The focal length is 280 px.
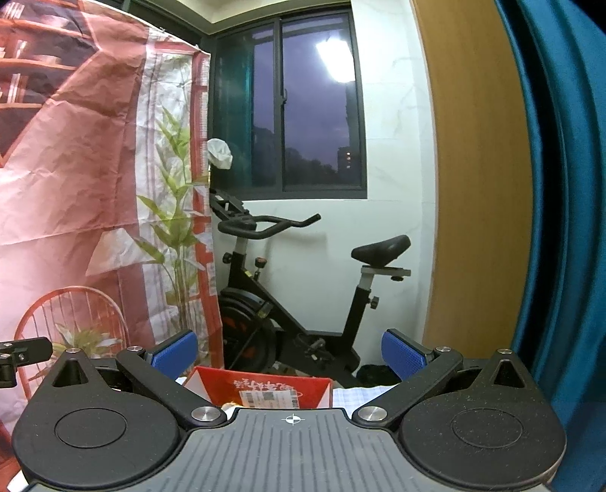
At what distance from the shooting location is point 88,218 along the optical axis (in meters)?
0.646

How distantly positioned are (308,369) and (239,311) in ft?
1.447

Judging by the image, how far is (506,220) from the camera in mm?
592

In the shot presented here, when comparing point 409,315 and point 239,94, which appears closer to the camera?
point 409,315

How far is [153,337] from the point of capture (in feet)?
3.000

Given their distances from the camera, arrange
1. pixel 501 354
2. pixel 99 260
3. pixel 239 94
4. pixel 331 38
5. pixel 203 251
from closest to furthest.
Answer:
pixel 501 354 → pixel 99 260 → pixel 203 251 → pixel 331 38 → pixel 239 94

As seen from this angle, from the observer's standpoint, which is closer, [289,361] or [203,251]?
[203,251]

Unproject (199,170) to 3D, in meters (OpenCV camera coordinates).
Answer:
(-0.369, -0.387, 1.078)

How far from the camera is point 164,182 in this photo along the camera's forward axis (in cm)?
92.1

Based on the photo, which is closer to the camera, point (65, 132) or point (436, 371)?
point (436, 371)

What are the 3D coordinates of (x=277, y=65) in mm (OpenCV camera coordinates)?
(-69, -1260, 1461)

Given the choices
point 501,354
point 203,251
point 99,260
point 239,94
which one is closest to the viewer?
point 501,354

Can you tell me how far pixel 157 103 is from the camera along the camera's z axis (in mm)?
818

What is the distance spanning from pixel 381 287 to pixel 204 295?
2.813 feet

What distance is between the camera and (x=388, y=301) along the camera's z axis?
4.517 ft

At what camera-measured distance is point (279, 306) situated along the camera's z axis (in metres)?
1.289

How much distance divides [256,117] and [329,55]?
0.618 meters

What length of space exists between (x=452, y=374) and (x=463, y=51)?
92.8 centimetres

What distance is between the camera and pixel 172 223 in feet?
3.209

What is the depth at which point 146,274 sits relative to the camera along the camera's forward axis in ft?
2.873

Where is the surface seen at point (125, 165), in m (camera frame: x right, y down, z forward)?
(-0.517, -0.312, 0.746)

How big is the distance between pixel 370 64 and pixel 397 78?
0.556 ft

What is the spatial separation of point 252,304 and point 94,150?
0.944 metres
